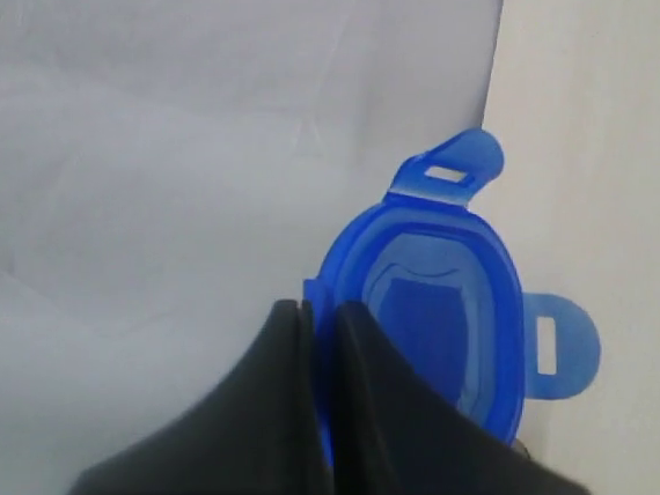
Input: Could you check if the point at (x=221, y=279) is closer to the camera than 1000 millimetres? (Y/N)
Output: Y
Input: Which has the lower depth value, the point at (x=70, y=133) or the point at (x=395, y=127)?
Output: The point at (x=70, y=133) is the nearer one.
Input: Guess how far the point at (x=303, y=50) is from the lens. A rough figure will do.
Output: Approximately 523 millimetres.
